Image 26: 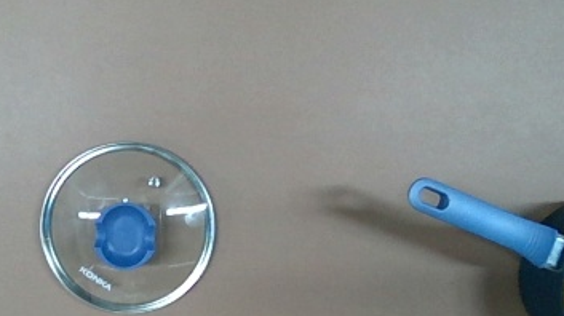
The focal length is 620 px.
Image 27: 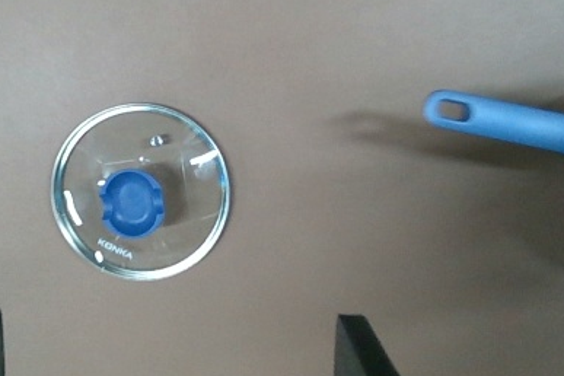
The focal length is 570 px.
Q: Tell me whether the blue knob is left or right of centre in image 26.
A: left
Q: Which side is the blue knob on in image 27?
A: left
